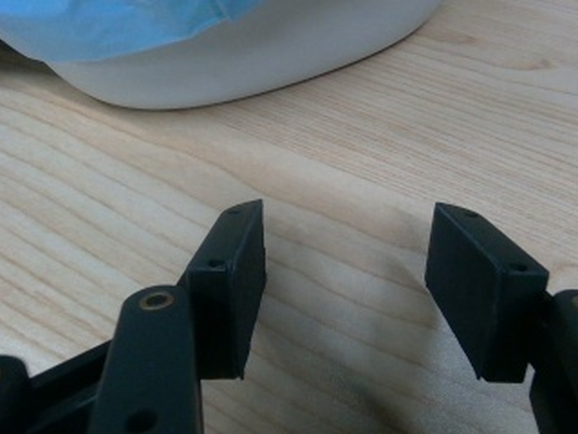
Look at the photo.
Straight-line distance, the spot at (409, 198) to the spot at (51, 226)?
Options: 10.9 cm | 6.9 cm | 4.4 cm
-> 10.9 cm
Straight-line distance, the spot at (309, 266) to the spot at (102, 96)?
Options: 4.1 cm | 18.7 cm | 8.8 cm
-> 8.8 cm
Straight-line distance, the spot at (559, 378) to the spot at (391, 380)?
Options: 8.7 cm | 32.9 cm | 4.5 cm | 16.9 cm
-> 4.5 cm
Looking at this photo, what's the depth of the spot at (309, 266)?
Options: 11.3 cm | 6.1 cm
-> 11.3 cm
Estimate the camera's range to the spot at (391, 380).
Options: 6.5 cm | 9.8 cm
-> 9.8 cm
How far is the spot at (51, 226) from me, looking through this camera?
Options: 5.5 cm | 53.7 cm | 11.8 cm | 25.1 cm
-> 11.8 cm
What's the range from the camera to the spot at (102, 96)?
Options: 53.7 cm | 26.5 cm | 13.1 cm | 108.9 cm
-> 13.1 cm
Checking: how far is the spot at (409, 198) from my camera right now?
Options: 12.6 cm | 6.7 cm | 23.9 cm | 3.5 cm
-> 12.6 cm
